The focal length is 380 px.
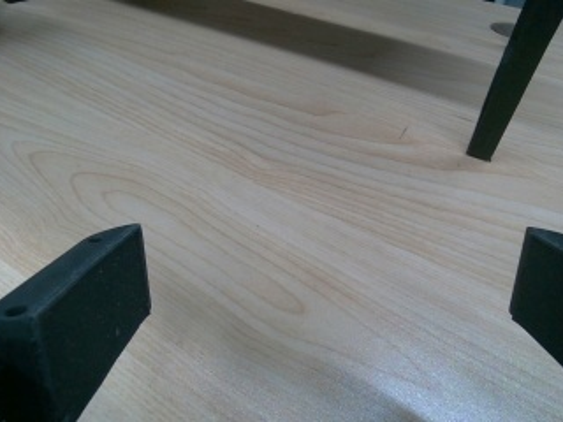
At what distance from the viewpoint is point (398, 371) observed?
0.325 feet

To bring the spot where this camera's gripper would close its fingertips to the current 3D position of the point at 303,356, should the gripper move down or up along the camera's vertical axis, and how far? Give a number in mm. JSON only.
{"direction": "down", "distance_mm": 32}

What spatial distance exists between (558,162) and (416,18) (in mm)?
185

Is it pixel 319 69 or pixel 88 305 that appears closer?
pixel 88 305

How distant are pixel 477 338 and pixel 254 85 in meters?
0.158

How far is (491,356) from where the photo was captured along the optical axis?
0.103m

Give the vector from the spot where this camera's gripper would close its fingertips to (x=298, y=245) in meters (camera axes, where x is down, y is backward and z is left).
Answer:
(0.005, -0.016, 0.007)

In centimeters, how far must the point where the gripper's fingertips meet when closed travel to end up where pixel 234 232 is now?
3.4

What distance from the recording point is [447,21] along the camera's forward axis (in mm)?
298

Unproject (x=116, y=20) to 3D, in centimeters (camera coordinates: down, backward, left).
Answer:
(-12.7, -25.7, 10.9)

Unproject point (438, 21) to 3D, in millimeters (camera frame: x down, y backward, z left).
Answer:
(-150, -296, -125)

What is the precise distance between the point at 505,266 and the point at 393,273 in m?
0.040

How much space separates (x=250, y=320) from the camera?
0.107 m

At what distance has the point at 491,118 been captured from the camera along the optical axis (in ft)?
0.500

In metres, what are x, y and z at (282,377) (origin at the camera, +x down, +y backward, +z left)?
(0.042, -0.097, 0.000)

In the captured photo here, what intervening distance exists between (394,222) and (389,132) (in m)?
0.060

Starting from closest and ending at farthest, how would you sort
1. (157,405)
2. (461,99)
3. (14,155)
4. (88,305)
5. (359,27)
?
1. (88,305)
2. (157,405)
3. (14,155)
4. (461,99)
5. (359,27)

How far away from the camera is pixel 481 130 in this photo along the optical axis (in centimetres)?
15.9

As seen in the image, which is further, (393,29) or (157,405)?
(393,29)

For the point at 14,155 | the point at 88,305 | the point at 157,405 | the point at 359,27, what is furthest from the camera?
the point at 359,27

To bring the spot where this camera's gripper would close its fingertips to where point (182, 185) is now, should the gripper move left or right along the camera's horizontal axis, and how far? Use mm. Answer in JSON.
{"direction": "left", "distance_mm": 50}

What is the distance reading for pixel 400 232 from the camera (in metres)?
0.134

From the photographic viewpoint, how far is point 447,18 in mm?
304

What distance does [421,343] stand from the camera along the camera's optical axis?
0.344ft

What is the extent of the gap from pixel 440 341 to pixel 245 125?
0.396ft

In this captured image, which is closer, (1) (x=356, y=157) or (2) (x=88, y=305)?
(2) (x=88, y=305)

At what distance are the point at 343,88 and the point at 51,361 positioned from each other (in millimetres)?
188
